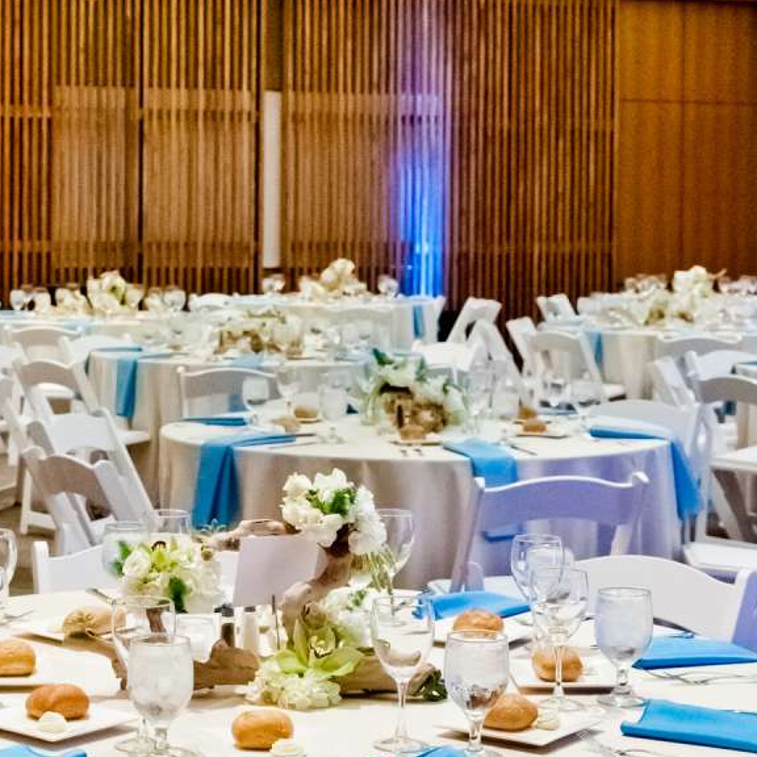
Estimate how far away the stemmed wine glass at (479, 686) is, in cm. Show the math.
Edges: (475, 633), (475, 751)
True span ≈ 16.9 cm
Span in pixels = 751 - 633 = 118 px
Focal length ≈ 1920 px
Depth = focal length × true span / span in pixels = 1920 × 16.9 / 118 = 275.0 cm
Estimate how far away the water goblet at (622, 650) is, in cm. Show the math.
Edges: (621, 586), (630, 717)
True span ≈ 19.9 cm
Span in pixels = √((630 - 621)² + (717 - 586)²) = 131 px
Depth = focal length × true span / span in pixels = 1920 × 19.9 / 131 = 291.7 cm
